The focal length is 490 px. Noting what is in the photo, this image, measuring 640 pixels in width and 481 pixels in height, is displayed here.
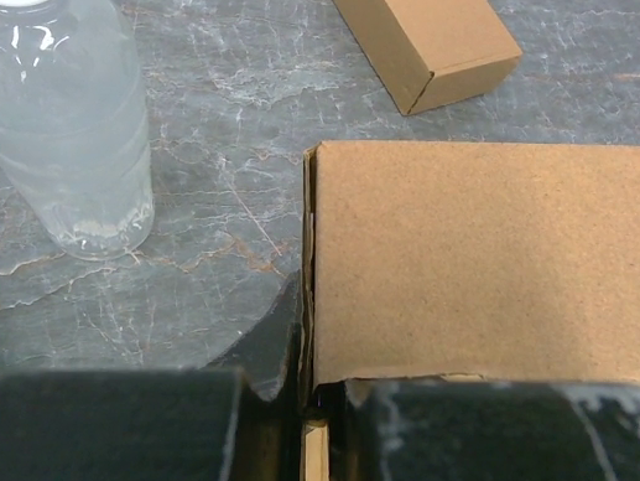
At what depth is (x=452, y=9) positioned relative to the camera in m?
0.374

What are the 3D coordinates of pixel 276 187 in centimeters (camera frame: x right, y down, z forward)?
(-3.0, -3.7, 34.2)

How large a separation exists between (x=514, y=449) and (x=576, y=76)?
0.517 metres

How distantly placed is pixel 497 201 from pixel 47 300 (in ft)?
0.903

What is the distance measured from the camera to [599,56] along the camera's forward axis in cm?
47.8

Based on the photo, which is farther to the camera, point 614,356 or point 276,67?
point 276,67

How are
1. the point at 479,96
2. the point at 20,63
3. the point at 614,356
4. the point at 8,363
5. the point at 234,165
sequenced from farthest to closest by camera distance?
the point at 479,96
the point at 234,165
the point at 8,363
the point at 20,63
the point at 614,356

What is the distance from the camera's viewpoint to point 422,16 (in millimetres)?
362

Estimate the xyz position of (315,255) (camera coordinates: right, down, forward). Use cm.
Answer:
(-0.1, 0.3, 8.5)

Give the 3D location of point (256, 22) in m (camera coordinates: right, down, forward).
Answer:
(-0.052, -0.178, 0.392)

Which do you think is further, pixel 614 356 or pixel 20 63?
pixel 20 63

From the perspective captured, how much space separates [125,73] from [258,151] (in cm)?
17.5

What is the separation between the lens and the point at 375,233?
0.085m

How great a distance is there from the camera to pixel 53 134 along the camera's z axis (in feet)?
0.551

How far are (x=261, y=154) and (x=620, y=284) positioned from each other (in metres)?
0.293

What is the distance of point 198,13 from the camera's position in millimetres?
382

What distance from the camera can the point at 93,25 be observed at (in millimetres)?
159

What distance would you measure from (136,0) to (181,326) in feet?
0.850

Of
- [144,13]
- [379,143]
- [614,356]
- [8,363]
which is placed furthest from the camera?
[144,13]

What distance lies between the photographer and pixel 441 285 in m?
0.080

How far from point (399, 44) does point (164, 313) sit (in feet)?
0.839

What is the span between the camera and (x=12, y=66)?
14.6 cm
